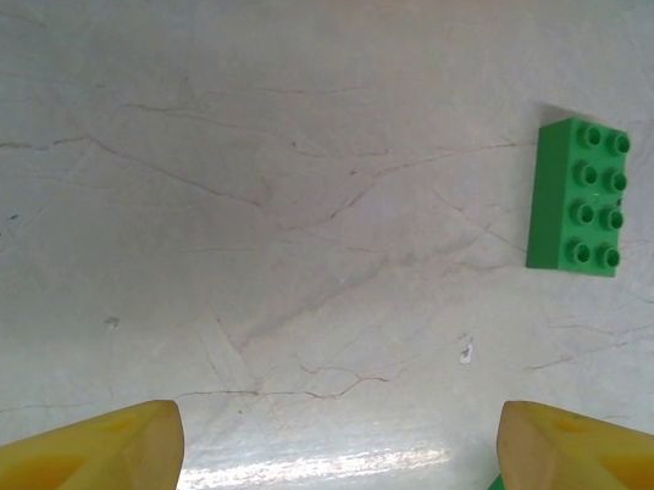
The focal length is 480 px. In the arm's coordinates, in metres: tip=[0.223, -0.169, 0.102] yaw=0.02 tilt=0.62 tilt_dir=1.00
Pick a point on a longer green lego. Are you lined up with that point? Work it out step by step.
Longer green lego: at (581, 154)
Going straight down, the gripper lands at: (253, 356)
Error right in the picture ~ 0.131 m
Error up in the picture ~ 0.077 m
Picture right, in the arm's axes = (cos(yaw), sin(yaw)) = (cos(0.02), sin(0.02)) = (1.000, 0.020)
Picture up, in the arm's axes = (-sin(yaw), cos(yaw)) = (-0.020, 1.000)
Move = error right * picture right + error up * picture up = 0.131 * (1.000, 0.020) + 0.077 * (-0.020, 1.000) = (0.129, 0.080) m
Goal = tip + move = (0.223, -0.169) + (0.129, 0.080) = (0.352, -0.089) m
Length of the move = sqrt(0.129**2 + 0.080**2) = 0.152 m
Lined up (within 0.02 m)? 0.152 >= 0.02, so no
